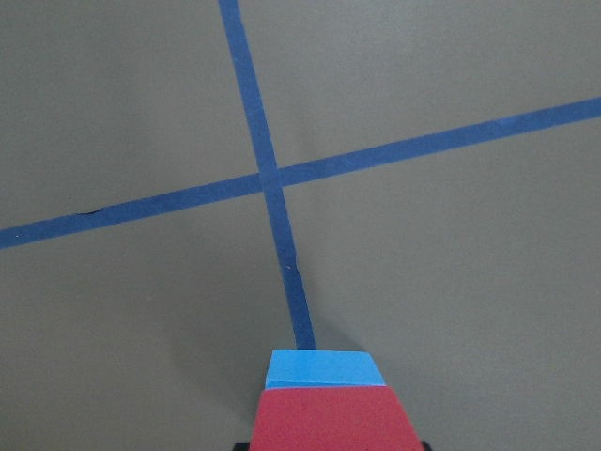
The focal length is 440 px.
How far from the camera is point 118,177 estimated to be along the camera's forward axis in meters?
0.23

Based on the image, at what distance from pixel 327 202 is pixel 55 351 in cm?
16.5

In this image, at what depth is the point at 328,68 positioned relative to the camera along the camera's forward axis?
0.23 metres

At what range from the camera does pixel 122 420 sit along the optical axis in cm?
23.2

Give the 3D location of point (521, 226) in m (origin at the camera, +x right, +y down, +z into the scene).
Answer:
(0.115, 0.000, 0.227)

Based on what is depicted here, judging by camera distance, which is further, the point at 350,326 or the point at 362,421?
the point at 350,326

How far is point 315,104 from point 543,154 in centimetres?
12.2

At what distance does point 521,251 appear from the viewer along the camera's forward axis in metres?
0.23

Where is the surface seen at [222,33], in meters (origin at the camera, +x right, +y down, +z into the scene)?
(-0.041, -0.102, 0.229)

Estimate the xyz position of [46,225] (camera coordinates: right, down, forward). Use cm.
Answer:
(-13.5, -0.1, 23.2)

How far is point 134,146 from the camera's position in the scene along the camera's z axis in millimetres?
231

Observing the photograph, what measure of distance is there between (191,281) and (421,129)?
0.14 meters

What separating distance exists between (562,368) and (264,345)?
156mm

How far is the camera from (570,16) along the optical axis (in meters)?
0.23

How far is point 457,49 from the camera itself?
0.23m

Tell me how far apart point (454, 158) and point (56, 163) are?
21.0cm

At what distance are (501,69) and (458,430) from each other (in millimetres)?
191

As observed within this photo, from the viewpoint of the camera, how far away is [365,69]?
8.98 inches

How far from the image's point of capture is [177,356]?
0.23 meters

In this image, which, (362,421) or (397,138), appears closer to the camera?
(362,421)

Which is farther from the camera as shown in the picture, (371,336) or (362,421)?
(371,336)
